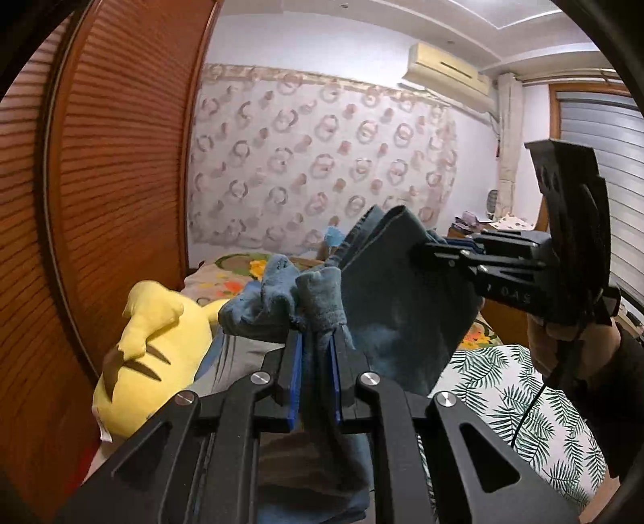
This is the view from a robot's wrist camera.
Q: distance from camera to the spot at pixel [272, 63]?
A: About 137.1 centimetres
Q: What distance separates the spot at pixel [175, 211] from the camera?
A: About 84.7 centimetres
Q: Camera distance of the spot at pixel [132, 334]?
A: About 32.7 centimetres
